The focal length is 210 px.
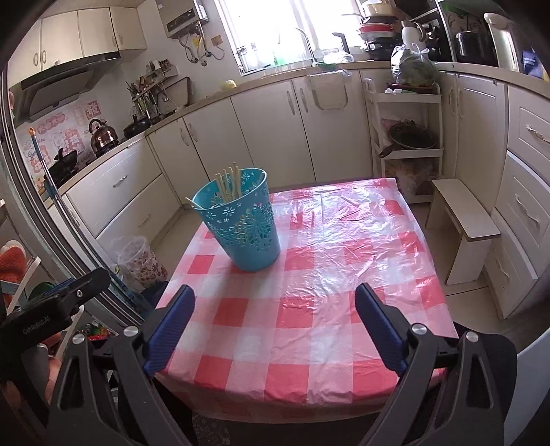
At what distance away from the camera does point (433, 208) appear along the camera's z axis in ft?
2.474

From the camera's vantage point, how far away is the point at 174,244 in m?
1.371

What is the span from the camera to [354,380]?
0.635 feet

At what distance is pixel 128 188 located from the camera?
1.160 metres

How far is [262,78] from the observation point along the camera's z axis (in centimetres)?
95.1

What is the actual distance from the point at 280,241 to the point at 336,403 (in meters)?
0.331

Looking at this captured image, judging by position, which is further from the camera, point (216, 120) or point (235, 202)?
point (216, 120)

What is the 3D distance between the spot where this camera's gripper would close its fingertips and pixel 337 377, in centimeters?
18.0

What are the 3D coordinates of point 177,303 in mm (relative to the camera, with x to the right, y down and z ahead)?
(-51, 38, 98)

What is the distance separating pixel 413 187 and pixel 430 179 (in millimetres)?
137

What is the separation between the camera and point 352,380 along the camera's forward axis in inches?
7.64

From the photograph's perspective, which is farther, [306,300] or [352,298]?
[306,300]

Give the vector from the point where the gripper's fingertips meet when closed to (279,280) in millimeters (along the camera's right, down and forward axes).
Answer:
(7, 54, 237)

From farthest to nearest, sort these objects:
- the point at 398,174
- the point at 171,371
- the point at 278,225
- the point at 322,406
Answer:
the point at 398,174 > the point at 278,225 > the point at 171,371 > the point at 322,406

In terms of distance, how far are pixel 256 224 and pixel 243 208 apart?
4.2cm

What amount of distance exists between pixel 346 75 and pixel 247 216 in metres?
0.927

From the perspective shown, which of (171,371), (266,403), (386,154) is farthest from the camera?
(386,154)

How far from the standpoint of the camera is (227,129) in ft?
3.915

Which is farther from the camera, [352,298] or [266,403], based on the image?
[352,298]

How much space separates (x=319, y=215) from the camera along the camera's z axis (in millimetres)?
475

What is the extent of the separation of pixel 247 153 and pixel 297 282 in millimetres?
1119

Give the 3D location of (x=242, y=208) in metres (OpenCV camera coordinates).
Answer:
(-0.047, -0.032, 0.308)

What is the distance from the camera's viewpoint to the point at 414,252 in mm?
311

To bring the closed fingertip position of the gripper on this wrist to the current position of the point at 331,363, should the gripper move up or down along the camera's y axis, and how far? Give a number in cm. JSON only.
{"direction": "down", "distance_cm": 13.5}

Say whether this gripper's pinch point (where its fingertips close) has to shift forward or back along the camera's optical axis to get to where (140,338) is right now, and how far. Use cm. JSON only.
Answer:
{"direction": "back", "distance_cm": 6.1}

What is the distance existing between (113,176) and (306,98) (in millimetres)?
1267

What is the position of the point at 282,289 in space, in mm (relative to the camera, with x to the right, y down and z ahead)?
(12, 102, 348)
